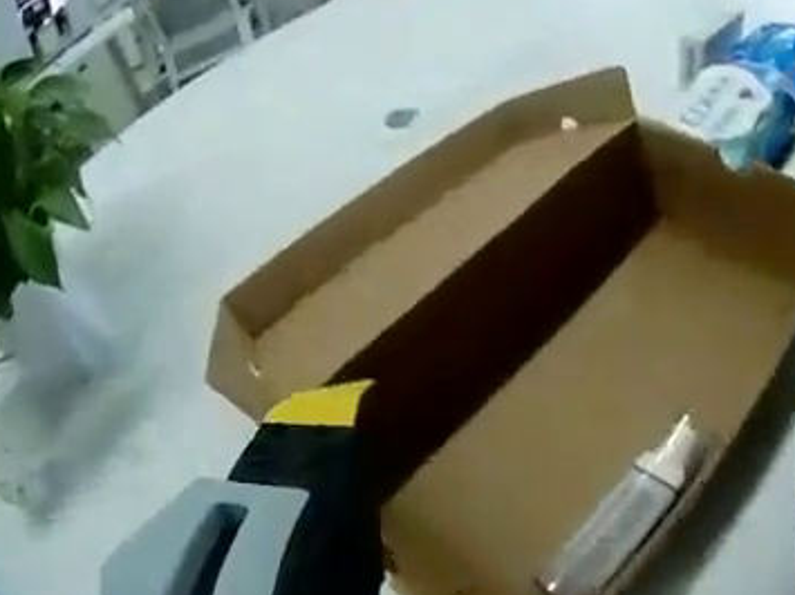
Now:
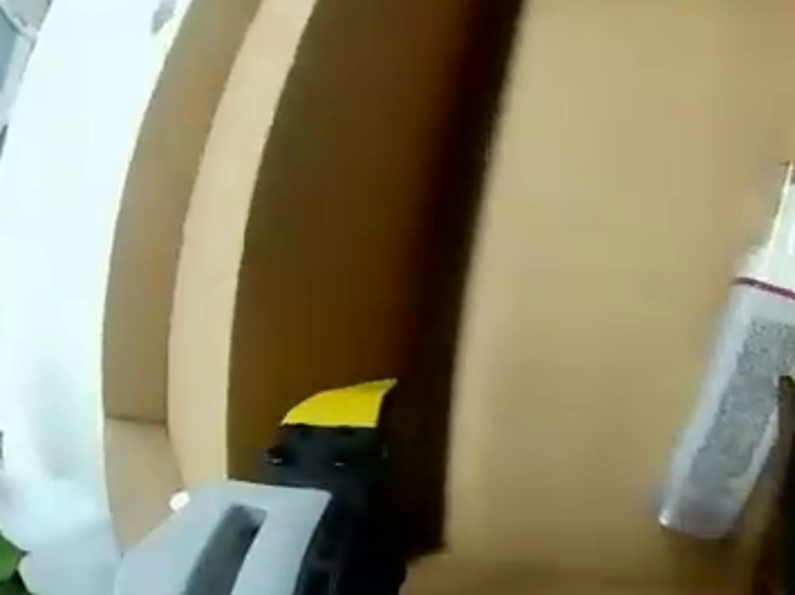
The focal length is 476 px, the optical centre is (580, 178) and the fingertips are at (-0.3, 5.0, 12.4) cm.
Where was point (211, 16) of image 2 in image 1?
[437, 164]
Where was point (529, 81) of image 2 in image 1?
[599, 306]
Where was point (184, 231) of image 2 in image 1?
[346, 267]
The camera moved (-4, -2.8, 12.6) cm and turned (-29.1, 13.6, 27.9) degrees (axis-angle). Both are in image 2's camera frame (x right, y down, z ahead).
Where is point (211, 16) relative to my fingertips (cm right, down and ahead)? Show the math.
Match in image 1: (437, 164)
Lens distortion: too large to triangulate
Depth by eye ≈ 18.4 cm
Right of the camera ≈ -19.5 cm
Down from the camera ≈ -8.6 cm
Offset = (right, down, depth) - fingertips = (-19.5, -8.6, 18.4) - (-0.3, 5.0, 12.4) = (-19.2, -13.6, 6.0) cm
Between the fingers? no
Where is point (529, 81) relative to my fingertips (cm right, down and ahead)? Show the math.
Match in image 1: (599, 306)
Lens distortion: too large to triangulate
Depth by eye ≈ 18.2 cm
Right of the camera = (x - centre x) × depth / focal length = (529 - 580) × 18.2 / 476 = -1.9 cm
Down from the camera = (y - centre y) × depth / focal length = (81 - 178) × 18.2 / 476 = -3.7 cm
Offset = (right, down, depth) - fingertips = (-1.9, -3.7, 18.2) - (-0.3, 5.0, 12.4) = (-1.6, -8.7, 5.8) cm
Between the fingers? no
